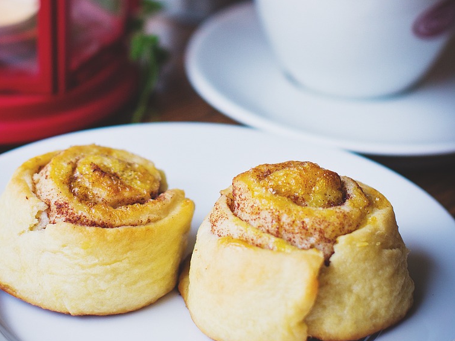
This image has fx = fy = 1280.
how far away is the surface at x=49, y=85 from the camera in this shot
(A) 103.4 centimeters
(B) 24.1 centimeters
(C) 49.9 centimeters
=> (C) 49.9 centimeters
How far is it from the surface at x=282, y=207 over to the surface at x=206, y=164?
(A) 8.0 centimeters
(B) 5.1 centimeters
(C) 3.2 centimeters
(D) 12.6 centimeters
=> (A) 8.0 centimeters
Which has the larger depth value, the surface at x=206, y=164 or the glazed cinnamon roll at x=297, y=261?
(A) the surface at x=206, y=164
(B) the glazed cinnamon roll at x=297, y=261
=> (A) the surface at x=206, y=164
